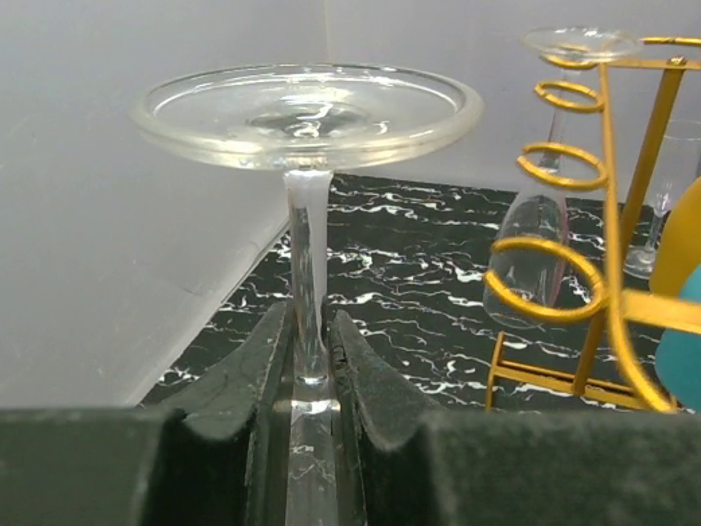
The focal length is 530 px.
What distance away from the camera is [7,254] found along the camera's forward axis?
1.409 ft

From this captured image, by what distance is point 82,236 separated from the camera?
0.499m

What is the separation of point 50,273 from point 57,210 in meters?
0.059

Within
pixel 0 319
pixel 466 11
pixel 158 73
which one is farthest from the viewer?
pixel 466 11

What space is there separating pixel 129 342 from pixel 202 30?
1.241 ft

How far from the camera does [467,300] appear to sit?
657 mm

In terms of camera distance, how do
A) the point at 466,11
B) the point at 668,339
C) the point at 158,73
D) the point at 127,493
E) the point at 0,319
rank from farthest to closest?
the point at 466,11, the point at 158,73, the point at 0,319, the point at 668,339, the point at 127,493

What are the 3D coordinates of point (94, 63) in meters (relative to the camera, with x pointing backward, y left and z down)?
(-0.488, 0.246, -0.192)

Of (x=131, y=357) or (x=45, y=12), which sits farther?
(x=131, y=357)

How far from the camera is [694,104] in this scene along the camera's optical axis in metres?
0.732

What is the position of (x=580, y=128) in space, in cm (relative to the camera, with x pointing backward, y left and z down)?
(-80.6, -34.4, -20.2)

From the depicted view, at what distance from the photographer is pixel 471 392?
54.3cm

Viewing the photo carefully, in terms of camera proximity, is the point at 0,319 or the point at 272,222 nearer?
the point at 0,319

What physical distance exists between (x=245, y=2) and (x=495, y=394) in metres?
0.577

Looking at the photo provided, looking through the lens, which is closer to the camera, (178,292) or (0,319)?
(0,319)

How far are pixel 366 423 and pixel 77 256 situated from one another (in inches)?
19.67

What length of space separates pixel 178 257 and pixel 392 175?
1.470 feet

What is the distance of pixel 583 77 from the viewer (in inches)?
12.35

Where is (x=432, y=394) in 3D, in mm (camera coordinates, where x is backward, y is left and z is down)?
(-543, -83, 134)

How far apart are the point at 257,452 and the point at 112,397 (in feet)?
1.817

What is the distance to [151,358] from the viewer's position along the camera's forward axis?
59.7cm

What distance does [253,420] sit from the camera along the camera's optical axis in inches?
2.92

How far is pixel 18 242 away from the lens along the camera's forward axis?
437mm
